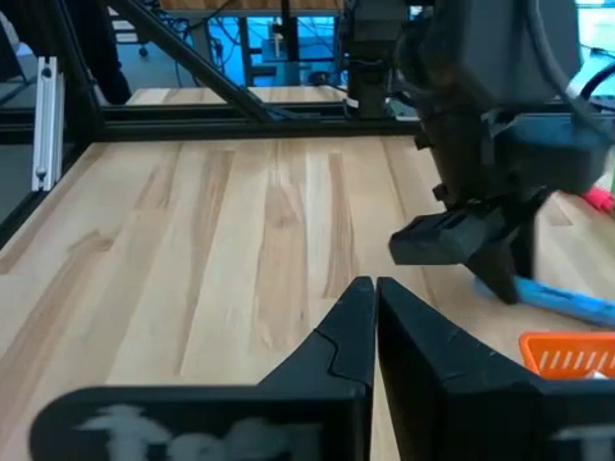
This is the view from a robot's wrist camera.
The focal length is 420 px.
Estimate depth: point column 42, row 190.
47.0 centimetres

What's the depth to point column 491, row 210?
27.3 centimetres

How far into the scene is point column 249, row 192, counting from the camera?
45.6 centimetres

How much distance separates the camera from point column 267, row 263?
36.8 centimetres

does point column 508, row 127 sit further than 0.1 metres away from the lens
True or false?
true

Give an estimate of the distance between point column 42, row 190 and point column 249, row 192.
22.2 centimetres

